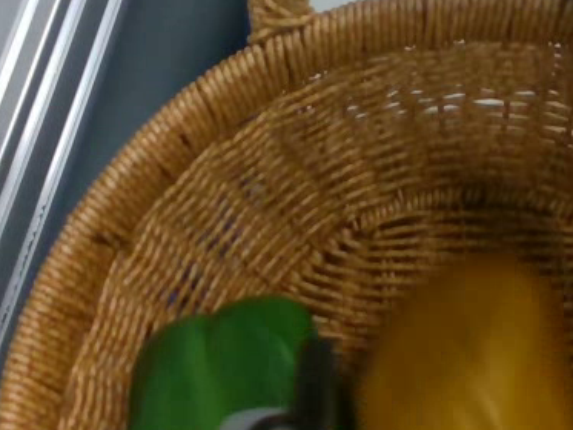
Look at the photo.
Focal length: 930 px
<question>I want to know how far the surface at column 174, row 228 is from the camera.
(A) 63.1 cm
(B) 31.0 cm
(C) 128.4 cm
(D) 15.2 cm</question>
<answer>(B) 31.0 cm</answer>
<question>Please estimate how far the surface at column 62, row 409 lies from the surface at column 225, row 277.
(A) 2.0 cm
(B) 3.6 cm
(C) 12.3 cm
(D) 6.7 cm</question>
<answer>(D) 6.7 cm</answer>
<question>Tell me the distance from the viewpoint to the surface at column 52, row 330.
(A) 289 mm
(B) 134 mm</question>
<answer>(A) 289 mm</answer>
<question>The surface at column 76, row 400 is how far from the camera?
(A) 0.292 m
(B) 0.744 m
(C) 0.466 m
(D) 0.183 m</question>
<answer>(A) 0.292 m</answer>
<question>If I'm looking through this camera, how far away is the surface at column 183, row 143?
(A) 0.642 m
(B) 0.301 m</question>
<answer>(B) 0.301 m</answer>
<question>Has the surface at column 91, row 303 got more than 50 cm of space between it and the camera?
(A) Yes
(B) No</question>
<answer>(B) No</answer>
